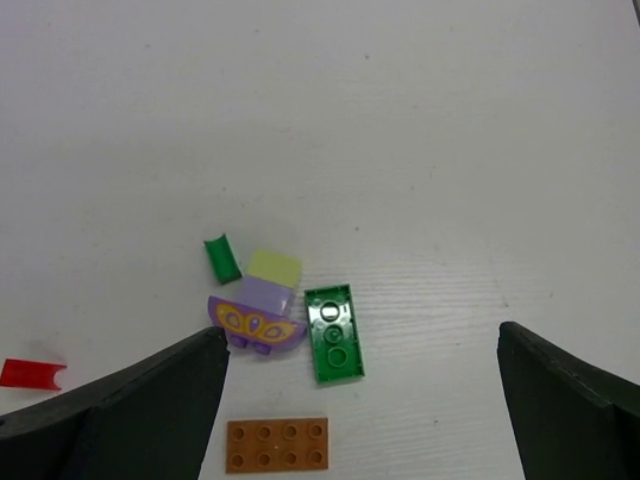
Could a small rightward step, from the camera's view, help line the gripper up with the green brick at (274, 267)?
no
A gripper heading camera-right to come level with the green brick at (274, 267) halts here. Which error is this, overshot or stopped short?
overshot
